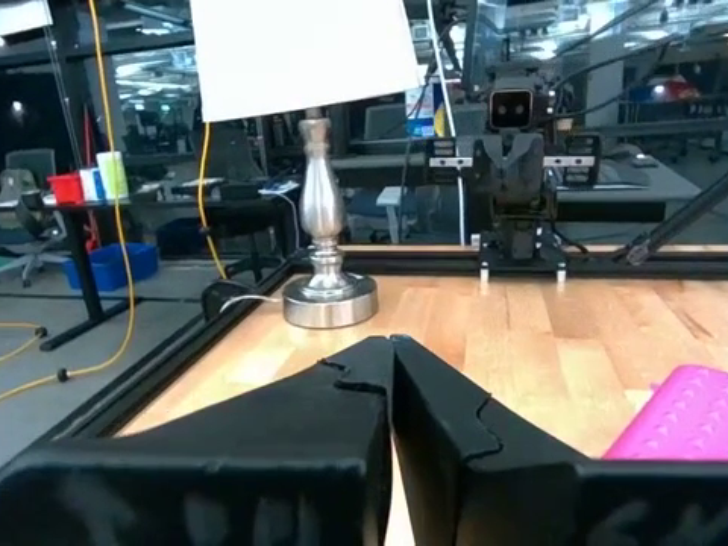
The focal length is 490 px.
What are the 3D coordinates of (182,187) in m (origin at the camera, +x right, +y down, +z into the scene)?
(-0.893, -0.421, 2.373)

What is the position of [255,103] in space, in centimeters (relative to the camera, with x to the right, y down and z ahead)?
(-11.1, -17.2, 49.4)

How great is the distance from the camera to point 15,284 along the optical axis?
4051mm

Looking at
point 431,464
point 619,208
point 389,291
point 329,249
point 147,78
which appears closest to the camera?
point 431,464

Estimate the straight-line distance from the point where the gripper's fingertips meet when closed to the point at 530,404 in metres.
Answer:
0.360

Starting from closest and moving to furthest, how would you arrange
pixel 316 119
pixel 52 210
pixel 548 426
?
pixel 548 426 → pixel 316 119 → pixel 52 210

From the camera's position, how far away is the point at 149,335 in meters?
2.889

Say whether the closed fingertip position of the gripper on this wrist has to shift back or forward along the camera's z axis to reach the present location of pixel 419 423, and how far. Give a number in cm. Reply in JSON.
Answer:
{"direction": "back", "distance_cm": 2.6}

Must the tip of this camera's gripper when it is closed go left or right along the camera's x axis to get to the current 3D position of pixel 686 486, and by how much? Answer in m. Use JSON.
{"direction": "right", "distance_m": 0.019}

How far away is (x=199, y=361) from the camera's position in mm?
538

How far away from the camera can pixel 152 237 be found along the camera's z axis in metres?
3.956

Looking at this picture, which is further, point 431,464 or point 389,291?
point 389,291

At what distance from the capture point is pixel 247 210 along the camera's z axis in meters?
2.370

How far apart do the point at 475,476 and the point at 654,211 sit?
1.072 m

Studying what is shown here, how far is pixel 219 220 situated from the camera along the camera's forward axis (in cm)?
244.5

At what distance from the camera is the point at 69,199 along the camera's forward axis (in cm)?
249.9

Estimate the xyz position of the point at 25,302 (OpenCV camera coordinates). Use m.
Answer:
(-2.602, 0.226, 3.615)

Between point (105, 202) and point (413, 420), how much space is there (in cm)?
269.1

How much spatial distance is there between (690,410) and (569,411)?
0.123 m

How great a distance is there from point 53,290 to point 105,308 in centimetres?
91.1

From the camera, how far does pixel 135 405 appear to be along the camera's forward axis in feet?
1.456

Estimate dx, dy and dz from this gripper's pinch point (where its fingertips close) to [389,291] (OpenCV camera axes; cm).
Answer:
(3.0, 0.8, 61.4)

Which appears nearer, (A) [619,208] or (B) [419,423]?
(B) [419,423]

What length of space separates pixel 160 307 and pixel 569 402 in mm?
3315

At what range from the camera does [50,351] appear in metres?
2.772

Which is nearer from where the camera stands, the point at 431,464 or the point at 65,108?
the point at 431,464

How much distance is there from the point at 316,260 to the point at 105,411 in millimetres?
306
